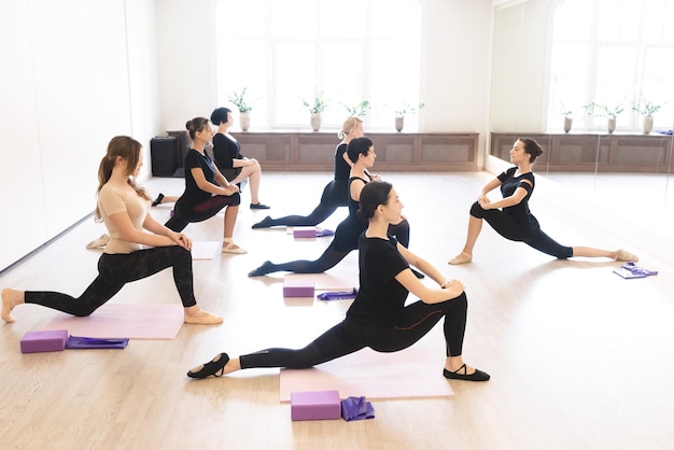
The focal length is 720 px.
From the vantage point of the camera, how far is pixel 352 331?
317 centimetres

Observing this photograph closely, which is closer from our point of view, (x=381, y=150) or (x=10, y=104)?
(x=10, y=104)

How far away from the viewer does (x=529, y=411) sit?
3062 millimetres

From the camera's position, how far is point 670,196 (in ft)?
18.5

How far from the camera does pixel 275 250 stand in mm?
5855

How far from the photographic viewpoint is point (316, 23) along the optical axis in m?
10.7

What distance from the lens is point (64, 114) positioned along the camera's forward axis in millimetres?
6242

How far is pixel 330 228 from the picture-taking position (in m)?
6.66

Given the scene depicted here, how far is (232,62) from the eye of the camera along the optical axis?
1068 centimetres

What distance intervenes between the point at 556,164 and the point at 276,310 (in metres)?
4.74

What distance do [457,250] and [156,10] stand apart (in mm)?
6338

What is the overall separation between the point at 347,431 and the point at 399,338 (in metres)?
0.48

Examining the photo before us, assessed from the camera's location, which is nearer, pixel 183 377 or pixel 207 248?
pixel 183 377

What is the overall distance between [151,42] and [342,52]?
2752mm

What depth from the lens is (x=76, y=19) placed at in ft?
21.9

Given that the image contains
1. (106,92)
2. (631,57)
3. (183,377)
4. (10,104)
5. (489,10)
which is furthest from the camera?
(489,10)

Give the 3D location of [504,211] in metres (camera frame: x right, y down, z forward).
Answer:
(1.24, -0.10, 5.36)

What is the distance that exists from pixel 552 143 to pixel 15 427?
6.50m

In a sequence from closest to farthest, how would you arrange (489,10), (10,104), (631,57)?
(10,104)
(631,57)
(489,10)

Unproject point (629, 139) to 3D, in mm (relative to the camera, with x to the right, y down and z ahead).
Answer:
(2541, -744, 6285)

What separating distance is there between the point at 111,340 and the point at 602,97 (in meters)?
5.08

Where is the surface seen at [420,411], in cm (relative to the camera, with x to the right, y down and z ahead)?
(35, 79, 306)

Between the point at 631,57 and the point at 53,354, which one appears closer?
the point at 53,354
